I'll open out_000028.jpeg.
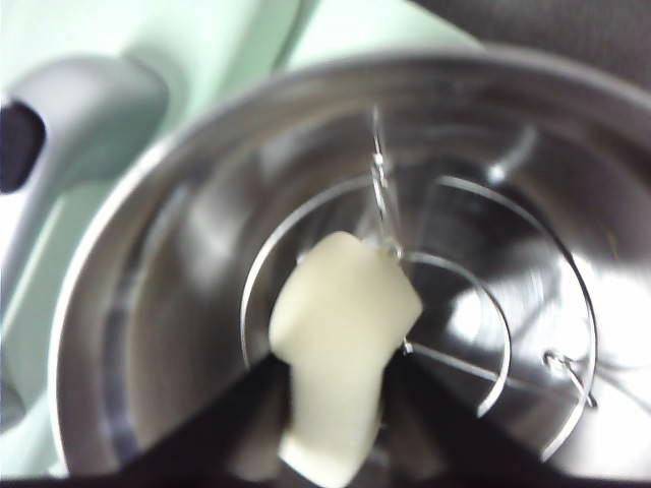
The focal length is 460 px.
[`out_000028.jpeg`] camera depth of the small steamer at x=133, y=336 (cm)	12.0
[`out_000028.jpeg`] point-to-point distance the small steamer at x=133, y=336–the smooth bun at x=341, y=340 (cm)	5.7
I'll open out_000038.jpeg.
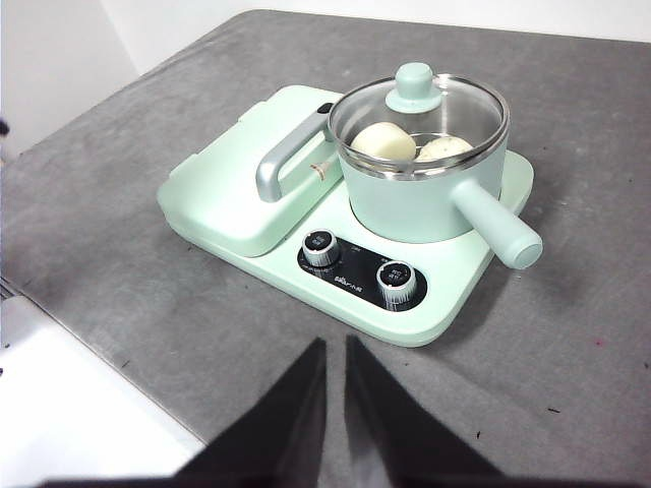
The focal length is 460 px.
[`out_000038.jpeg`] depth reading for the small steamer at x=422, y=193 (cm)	38.3
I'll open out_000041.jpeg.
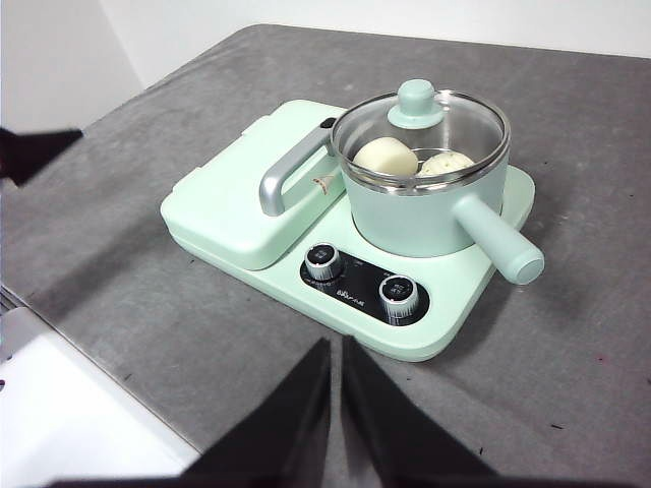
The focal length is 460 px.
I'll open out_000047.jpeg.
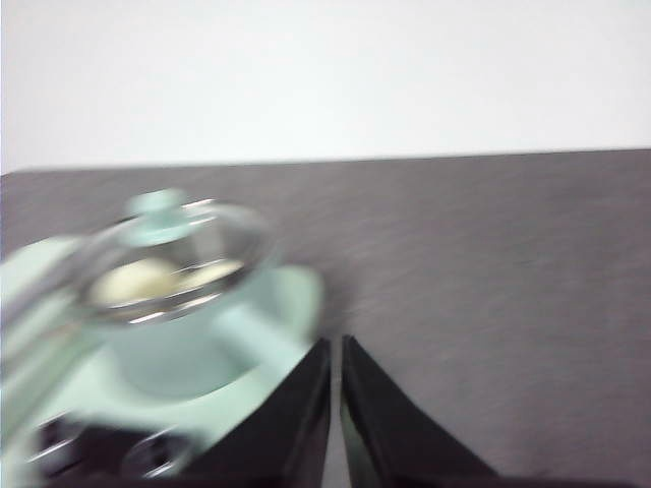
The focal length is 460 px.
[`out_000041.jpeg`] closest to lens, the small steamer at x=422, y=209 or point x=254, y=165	small steamer at x=422, y=209
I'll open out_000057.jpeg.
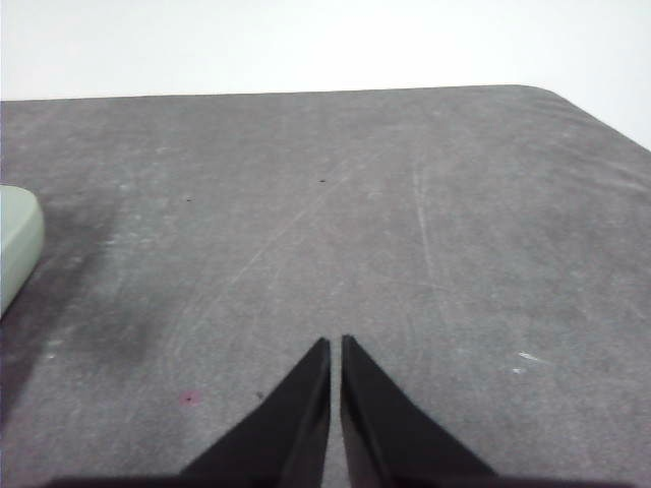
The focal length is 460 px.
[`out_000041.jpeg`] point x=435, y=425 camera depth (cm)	7.8
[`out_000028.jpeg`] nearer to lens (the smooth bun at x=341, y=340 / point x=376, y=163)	smooth bun at x=341, y=340
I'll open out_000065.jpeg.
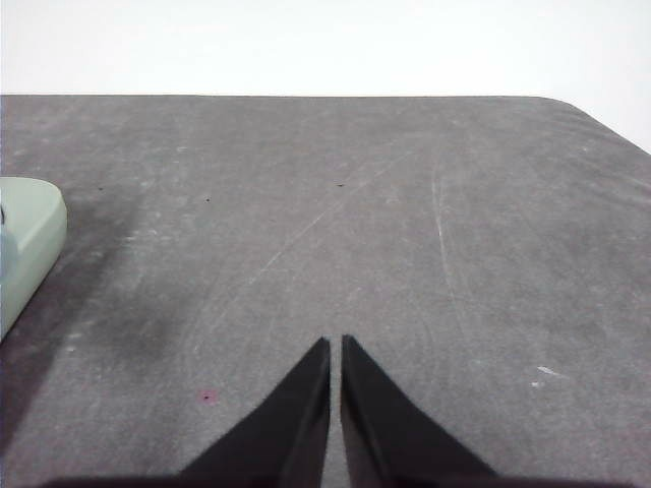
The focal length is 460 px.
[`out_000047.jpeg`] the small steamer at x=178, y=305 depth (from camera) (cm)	31.0
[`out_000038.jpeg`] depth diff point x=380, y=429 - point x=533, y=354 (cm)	-32.0
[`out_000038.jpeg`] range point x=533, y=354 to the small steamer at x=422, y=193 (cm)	16.9
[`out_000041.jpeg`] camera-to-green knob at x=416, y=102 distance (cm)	39.1
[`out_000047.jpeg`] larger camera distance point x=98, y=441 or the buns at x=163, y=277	buns at x=163, y=277
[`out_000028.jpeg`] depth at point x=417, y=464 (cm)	8.7
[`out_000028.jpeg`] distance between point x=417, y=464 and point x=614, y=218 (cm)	8.9
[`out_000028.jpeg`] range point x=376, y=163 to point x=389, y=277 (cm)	4.5
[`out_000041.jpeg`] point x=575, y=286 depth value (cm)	44.6
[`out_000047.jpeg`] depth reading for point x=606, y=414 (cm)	35.8
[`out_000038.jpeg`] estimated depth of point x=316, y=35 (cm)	93.2
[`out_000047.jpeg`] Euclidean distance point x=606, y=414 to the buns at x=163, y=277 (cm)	36.9
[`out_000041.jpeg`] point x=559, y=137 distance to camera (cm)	60.3
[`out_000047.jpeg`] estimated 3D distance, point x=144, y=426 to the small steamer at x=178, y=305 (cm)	10.2
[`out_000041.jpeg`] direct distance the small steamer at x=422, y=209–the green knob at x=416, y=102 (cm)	9.2
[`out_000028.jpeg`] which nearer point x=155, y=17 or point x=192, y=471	point x=192, y=471
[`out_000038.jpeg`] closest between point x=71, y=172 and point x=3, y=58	point x=71, y=172
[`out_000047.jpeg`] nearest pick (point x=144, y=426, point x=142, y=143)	point x=144, y=426
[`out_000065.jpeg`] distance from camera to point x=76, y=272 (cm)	32.7
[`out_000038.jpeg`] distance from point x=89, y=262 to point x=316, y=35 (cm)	62.7
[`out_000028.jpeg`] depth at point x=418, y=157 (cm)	13.8
